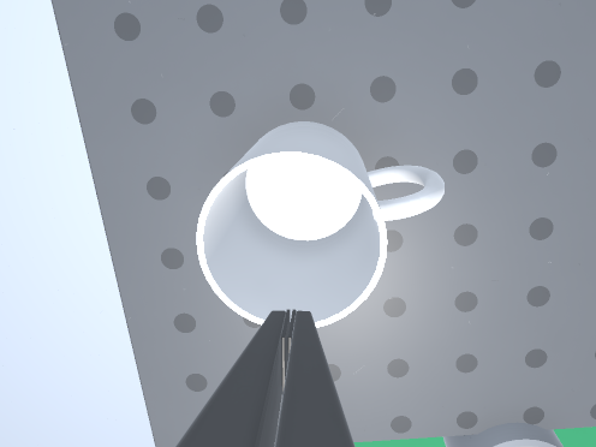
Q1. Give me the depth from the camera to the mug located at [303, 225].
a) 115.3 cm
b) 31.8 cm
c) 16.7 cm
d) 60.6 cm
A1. b

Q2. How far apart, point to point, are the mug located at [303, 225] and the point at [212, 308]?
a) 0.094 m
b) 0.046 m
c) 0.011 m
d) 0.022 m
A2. a

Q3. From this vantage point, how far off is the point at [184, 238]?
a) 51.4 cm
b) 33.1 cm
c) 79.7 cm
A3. b

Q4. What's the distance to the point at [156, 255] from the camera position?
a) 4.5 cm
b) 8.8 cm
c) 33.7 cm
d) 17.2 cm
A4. c

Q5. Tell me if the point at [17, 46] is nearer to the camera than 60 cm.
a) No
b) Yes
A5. a

